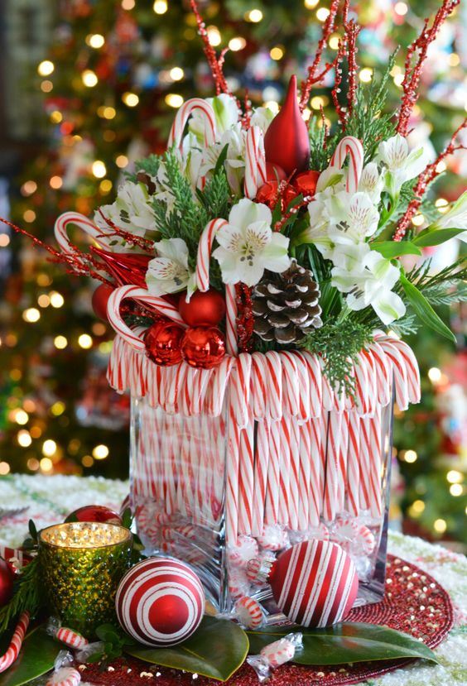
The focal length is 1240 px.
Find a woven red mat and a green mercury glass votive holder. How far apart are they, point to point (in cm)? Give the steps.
Woven red mat: pixel (392, 612), depth: about 92.4 cm
Green mercury glass votive holder: pixel (84, 571), depth: about 84.3 cm
Gap across the image: about 22.5 cm
Depth gap = 92.4 - 84.3 = 8.1 cm
Distance = sqrt(gap across the image^2 + depth gap^2) = sqrt(22.5^2 + 8.1^2) = 23.9 cm
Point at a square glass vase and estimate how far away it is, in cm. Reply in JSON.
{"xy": [262, 480], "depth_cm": 89.1}
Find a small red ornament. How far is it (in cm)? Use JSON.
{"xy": [288, 136], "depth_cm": 90.8}
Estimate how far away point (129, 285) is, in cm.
90.3
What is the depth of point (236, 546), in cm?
88.5
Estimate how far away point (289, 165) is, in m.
0.913
